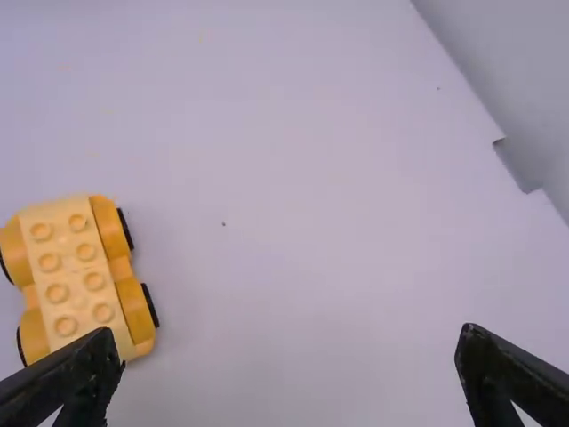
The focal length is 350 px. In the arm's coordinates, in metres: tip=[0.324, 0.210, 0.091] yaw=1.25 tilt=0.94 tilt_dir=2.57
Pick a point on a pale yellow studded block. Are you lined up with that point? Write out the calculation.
Pale yellow studded block: at (77, 297)
Going straight down, the gripper lands at: (220, 366)
Error right in the image ≈ -0.075 m
Error up in the image ≈ 0.028 m
Image right, in the arm's axes = (cos(yaw), sin(yaw)) = (cos(1.25), sin(1.25)) = (0.315, 0.949)
Image up, in the arm's axes = (-sin(yaw), cos(yaw)) = (-0.949, 0.315)
Move = error right × image right + error up × image up = -0.075 × (0.315, 0.949) + 0.028 × (-0.949, 0.315) = (-0.050, -0.062) m
Target = tip + move = (0.324, 0.210) + (-0.050, -0.062) = (0.274, 0.148) m
Distance to move = √((-0.050)² + (-0.062)²) = 0.080 m
Lined up (within 0.02 m)? 0.080 ≥ 0.02, so no
